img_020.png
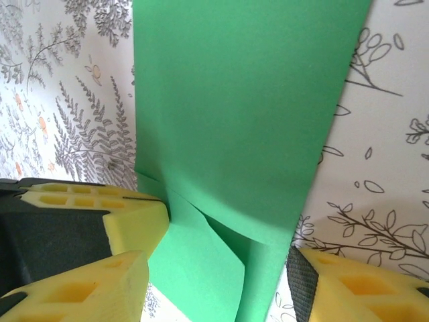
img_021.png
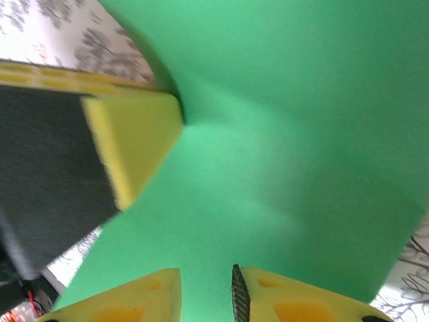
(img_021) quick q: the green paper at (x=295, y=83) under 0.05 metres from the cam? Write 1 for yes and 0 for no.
0
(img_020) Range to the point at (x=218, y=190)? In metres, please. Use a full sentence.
The point at (x=218, y=190) lies at roughly 0.112 metres from the camera.
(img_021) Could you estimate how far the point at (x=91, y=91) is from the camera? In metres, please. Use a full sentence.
The z-distance from the camera to the point at (x=91, y=91) is 0.090 metres.
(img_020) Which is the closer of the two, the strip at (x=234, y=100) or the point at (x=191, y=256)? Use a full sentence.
Checking the strip at (x=234, y=100) against the point at (x=191, y=256), the one with less depth is the strip at (x=234, y=100).
